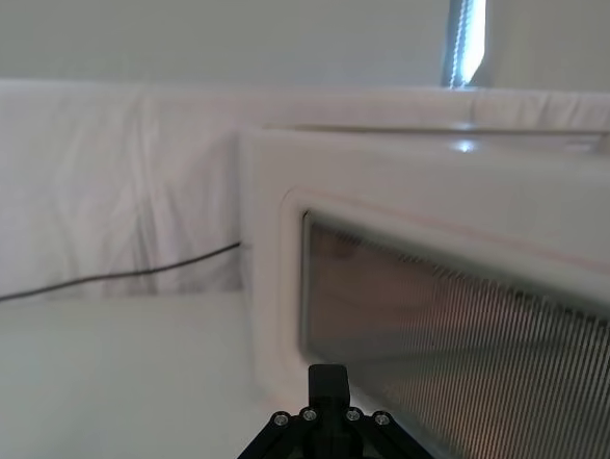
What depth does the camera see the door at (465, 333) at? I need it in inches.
8.6
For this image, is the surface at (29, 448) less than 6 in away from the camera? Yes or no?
No.
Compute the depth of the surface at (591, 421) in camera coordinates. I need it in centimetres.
17.9
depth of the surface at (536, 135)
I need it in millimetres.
374
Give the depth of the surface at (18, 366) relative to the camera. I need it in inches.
17.3
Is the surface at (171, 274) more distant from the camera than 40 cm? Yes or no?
Yes.
